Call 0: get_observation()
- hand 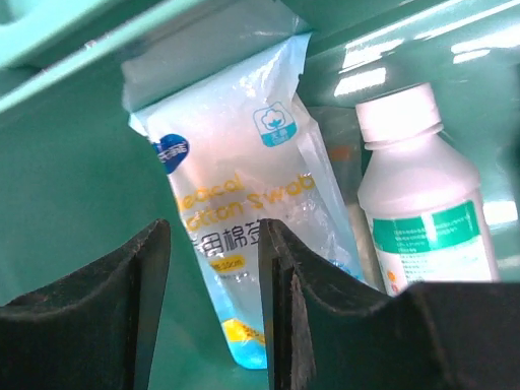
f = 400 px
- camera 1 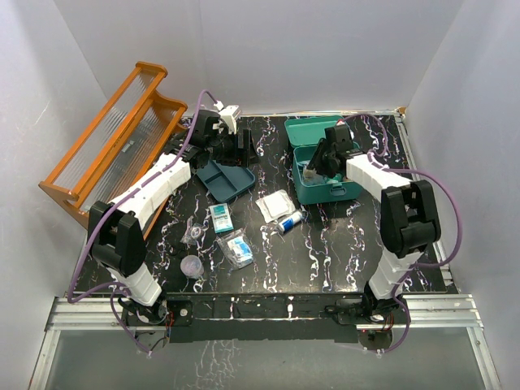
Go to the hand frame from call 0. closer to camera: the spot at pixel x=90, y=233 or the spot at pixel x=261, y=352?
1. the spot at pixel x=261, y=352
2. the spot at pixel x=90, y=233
2.
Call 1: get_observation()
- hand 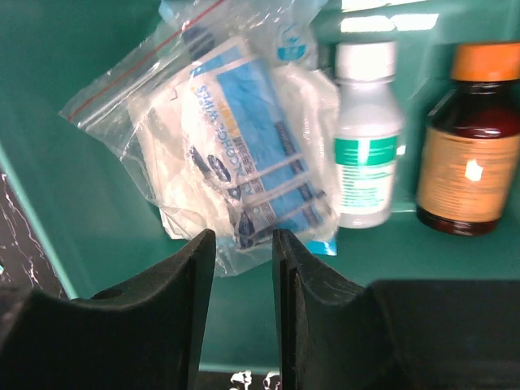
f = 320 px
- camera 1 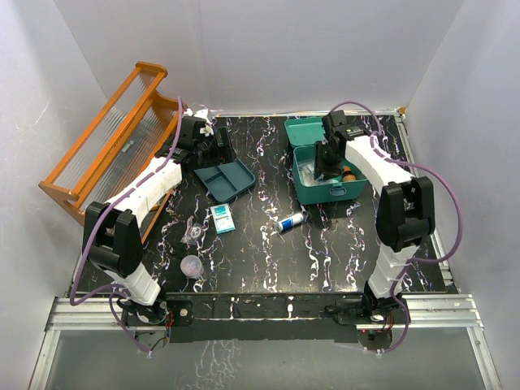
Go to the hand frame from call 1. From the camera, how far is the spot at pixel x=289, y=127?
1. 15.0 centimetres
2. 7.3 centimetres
1.
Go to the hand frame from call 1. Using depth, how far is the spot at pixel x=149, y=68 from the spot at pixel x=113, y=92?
2.0 centimetres
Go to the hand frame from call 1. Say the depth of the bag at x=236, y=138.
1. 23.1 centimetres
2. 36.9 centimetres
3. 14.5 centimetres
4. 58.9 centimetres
3.
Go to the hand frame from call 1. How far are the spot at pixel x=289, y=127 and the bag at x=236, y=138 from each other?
2.5 centimetres
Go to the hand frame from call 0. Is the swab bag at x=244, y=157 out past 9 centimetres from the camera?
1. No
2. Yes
2.
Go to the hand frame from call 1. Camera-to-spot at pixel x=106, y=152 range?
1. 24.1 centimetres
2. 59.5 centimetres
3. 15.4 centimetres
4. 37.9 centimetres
3.
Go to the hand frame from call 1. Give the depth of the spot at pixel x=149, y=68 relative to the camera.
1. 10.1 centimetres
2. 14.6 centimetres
2.
